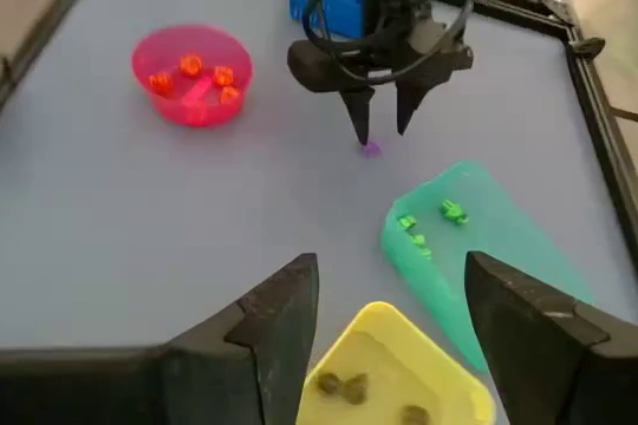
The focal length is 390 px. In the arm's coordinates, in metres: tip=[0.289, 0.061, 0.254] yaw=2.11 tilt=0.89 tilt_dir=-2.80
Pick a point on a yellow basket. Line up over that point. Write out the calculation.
Yellow basket: pixel (383, 348)
Spot straight below the gripper: (293, 374)
Gap right in the image ≈ 0.080 m
Gap up in the image ≈ 0.025 m
Image right, in the arm's axes = (cos(yaw), sin(yaw)) = (cos(2.11), sin(2.11)) = (-0.513, 0.858)
Image up, in the arm's axes = (-sin(yaw), cos(yaw)) = (-0.858, -0.513)
Move = gap right × image right + gap up × image up = 0.080 × (-0.513, 0.858) + 0.025 × (-0.858, -0.513) = (-0.062, 0.056) m
Goal = tip + move = (0.289, 0.061) + (-0.062, 0.056) = (0.227, 0.117) m
Length of the move = √((-0.062)² + 0.056²) = 0.084 m
Lined up before moving (within 0.02 m)? 0.084 ≥ 0.02, so no
